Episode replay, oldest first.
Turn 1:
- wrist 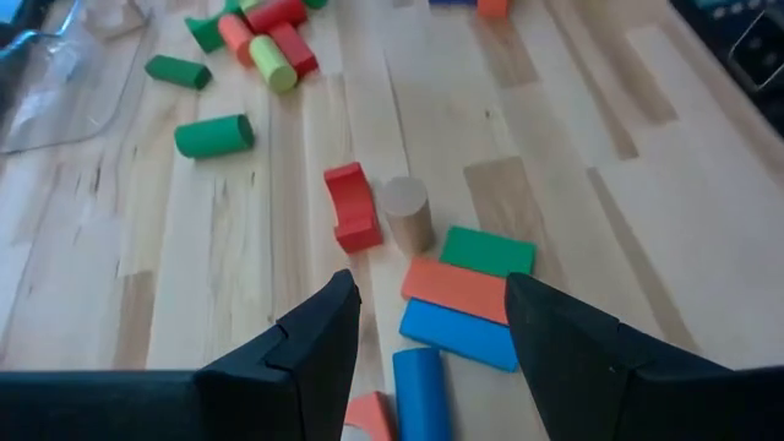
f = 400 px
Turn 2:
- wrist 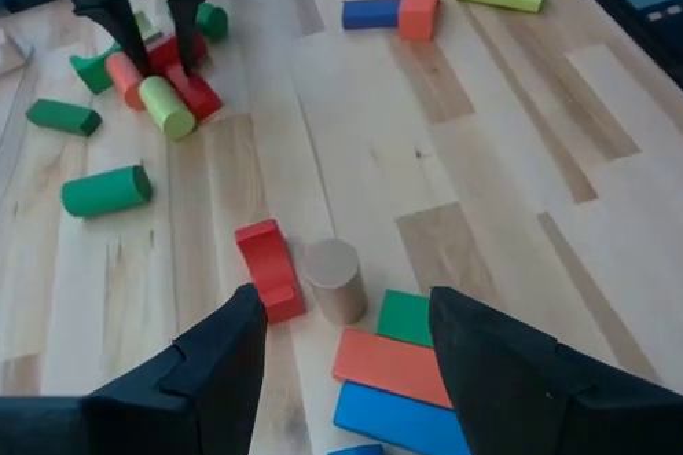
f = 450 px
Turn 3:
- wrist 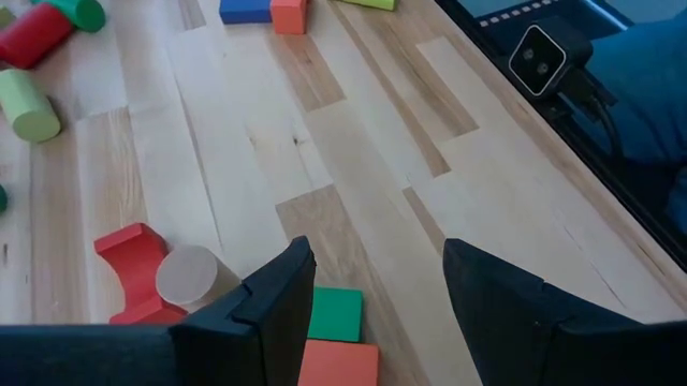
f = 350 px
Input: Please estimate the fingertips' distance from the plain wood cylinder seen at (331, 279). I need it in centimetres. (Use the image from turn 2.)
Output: 12.6
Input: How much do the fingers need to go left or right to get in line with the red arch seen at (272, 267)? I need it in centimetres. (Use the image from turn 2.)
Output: 3.3 left
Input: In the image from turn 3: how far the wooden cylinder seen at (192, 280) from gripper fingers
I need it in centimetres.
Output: 10.5
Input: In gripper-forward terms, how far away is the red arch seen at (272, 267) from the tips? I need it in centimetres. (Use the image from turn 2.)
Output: 17.8
